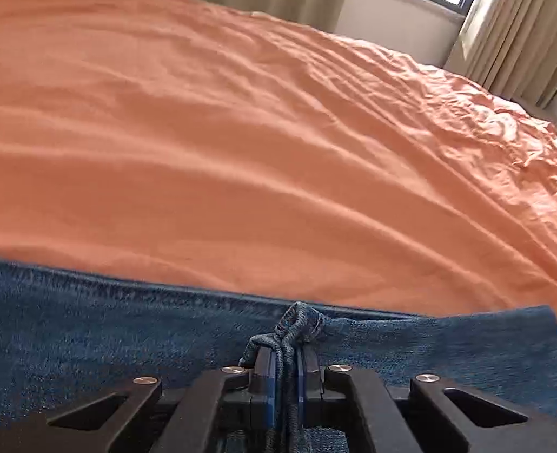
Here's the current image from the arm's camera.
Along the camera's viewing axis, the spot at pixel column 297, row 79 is 50 cm out.
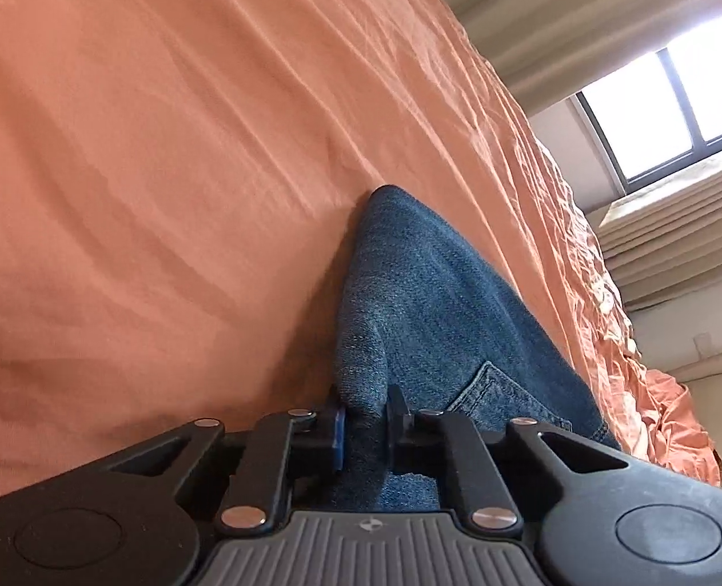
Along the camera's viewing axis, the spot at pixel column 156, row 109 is 13 cm out.
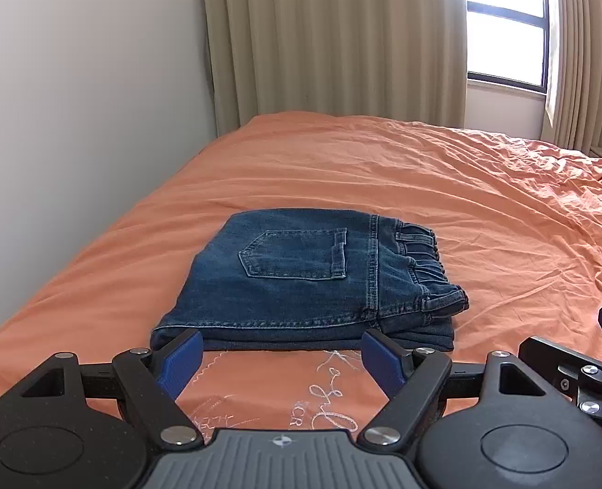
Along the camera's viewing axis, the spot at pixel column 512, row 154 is 92 cm out.
